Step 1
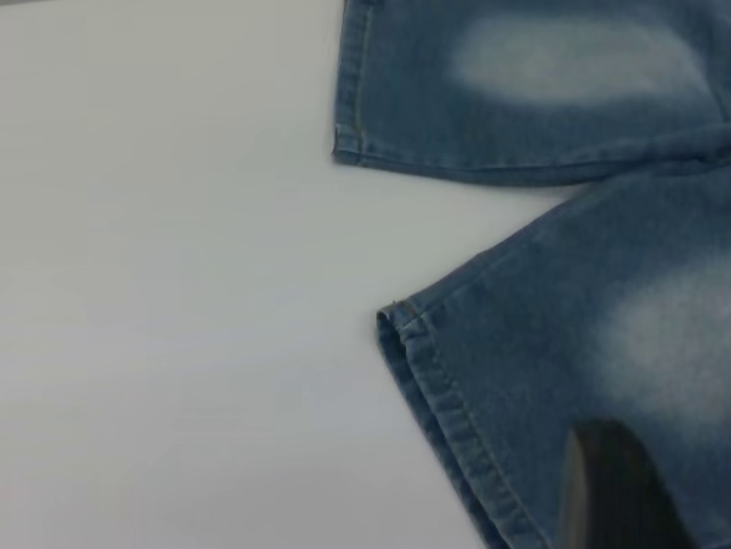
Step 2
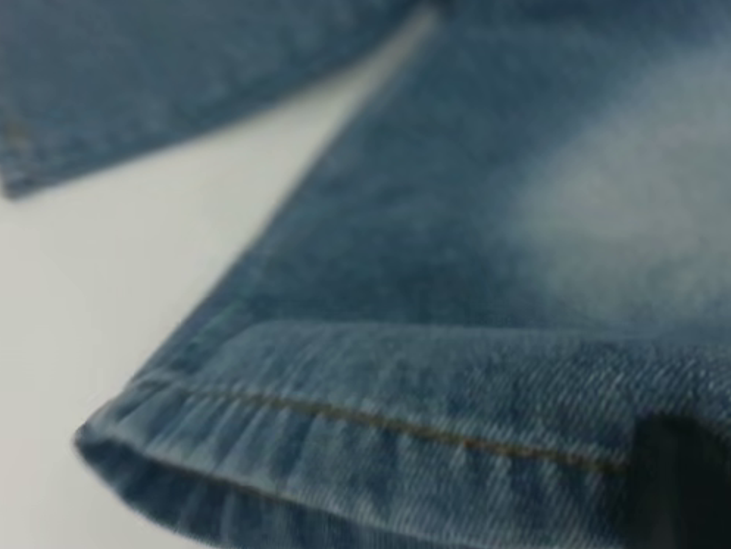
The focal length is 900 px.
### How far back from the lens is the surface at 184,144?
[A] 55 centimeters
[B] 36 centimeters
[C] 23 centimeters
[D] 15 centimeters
[B]

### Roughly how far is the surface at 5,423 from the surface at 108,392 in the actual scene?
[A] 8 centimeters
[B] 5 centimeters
[B]

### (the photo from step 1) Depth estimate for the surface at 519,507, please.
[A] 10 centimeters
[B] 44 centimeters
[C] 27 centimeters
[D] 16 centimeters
[B]

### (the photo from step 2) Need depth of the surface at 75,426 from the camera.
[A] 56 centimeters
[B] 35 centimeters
[B]

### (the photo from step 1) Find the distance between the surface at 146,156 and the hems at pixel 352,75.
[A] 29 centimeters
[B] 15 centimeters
[B]

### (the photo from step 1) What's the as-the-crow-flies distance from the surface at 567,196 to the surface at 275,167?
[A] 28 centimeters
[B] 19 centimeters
[B]

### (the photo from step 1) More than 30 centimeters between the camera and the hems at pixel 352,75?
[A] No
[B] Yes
[B]

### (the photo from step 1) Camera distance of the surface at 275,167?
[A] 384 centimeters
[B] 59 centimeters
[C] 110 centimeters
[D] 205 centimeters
[B]

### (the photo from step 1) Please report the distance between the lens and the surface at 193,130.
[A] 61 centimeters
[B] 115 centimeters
[A]

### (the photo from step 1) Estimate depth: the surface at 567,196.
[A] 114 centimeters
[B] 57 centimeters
[B]

